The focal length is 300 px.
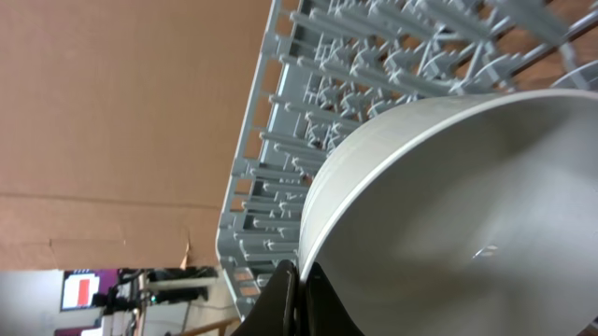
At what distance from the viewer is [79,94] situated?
477 mm

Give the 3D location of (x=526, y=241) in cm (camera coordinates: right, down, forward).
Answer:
(10.7, 3.4, 14.2)

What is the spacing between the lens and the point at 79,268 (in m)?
0.56

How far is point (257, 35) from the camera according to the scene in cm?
56.5

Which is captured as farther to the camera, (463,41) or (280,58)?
(280,58)

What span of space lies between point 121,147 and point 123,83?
0.11 m

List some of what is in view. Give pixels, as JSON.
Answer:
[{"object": "pale round bowl", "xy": [448, 215]}]

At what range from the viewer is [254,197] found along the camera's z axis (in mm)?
501

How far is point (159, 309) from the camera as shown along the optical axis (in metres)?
2.82

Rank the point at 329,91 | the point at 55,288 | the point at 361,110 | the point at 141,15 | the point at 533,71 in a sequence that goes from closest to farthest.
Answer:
the point at 533,71 < the point at 361,110 < the point at 329,91 < the point at 141,15 < the point at 55,288

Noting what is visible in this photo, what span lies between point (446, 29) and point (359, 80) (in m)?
0.09

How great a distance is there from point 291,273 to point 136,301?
2273mm

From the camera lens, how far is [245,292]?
1.372 ft

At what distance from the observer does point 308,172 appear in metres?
0.43

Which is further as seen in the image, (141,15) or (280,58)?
(141,15)

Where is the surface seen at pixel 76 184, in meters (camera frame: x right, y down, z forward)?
(-0.384, 0.027, 0.515)

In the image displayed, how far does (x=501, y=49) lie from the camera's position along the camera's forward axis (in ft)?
0.77

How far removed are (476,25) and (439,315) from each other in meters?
0.22
